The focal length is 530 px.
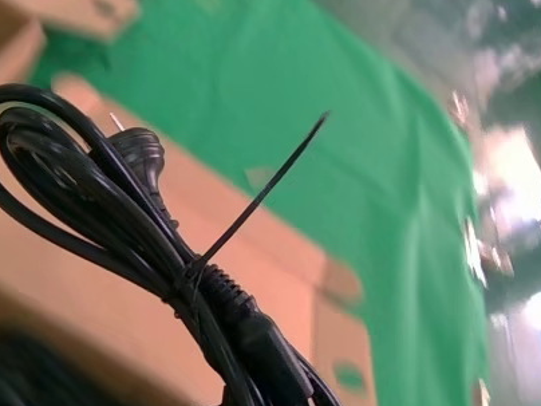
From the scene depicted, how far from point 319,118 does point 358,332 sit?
0.870 feet

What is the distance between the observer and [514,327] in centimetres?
214.6

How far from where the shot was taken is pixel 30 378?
0.25 meters

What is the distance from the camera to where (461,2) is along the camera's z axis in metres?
4.00

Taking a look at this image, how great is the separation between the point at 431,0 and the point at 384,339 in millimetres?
3670

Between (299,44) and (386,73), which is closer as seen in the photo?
(299,44)

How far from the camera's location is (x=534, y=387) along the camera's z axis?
2004 millimetres

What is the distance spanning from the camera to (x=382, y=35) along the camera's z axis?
294.6 cm

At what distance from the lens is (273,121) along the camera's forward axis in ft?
1.81

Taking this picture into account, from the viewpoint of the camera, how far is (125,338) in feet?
0.92

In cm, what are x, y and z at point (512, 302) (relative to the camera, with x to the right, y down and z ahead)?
(100.5, 41.4, 224.1)

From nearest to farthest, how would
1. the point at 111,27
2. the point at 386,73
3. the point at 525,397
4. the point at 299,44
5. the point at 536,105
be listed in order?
the point at 111,27, the point at 299,44, the point at 386,73, the point at 525,397, the point at 536,105

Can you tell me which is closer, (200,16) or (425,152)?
(200,16)

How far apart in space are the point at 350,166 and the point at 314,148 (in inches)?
1.95

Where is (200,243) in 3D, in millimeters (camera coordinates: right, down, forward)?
(-54, 31, 402)

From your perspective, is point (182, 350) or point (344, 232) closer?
point (182, 350)

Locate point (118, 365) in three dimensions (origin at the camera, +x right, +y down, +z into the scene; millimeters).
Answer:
(-81, 86, 273)

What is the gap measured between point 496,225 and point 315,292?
2.34m

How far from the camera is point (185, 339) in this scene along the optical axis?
309mm

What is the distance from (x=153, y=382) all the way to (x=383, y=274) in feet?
1.00

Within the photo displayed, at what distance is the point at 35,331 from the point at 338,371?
8.25 inches

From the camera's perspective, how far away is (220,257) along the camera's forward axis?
39.8 cm

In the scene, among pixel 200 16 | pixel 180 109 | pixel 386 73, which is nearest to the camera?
pixel 180 109
